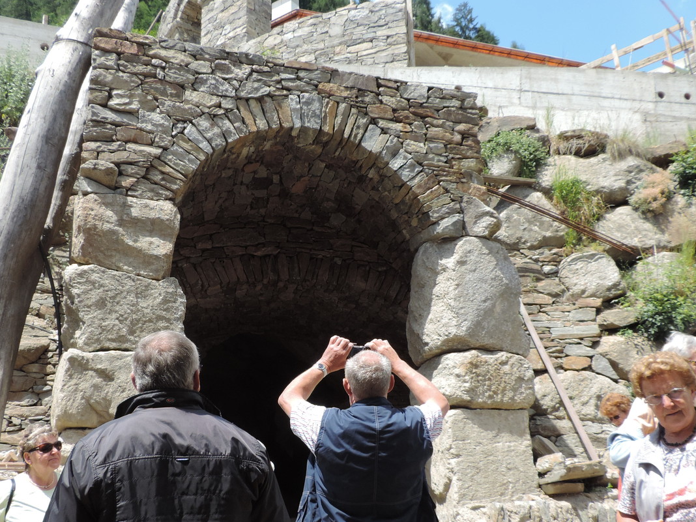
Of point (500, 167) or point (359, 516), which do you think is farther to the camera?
point (500, 167)

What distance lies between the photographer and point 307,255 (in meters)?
6.25

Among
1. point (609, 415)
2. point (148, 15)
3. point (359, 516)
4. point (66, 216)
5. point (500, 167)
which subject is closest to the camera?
point (359, 516)

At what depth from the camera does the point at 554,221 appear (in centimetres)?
776

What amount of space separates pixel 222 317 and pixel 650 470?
502 cm

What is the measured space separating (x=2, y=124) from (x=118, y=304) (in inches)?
196

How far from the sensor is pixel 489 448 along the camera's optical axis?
4.30m

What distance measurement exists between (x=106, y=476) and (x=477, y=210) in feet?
11.9

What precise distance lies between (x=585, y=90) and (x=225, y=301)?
22.0 ft

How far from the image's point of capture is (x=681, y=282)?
23.7 ft

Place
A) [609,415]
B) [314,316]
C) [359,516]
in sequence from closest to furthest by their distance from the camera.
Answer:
[359,516] < [609,415] < [314,316]

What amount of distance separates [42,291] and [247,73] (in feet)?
9.87

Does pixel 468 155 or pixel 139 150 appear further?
pixel 468 155

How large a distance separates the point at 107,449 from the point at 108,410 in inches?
79.3

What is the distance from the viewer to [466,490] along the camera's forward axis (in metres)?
4.18

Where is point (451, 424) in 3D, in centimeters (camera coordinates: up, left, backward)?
(-106, -67, -428)

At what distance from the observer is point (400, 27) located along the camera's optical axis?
1193 cm

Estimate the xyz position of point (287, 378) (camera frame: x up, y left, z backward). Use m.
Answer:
(-1.52, 0.79, -8.47)

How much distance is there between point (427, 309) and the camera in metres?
4.56

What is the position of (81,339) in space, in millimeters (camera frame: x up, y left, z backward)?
(-428, 1462, -3519)

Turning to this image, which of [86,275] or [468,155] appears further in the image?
[468,155]

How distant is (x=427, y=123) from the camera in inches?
193

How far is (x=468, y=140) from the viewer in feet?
16.6
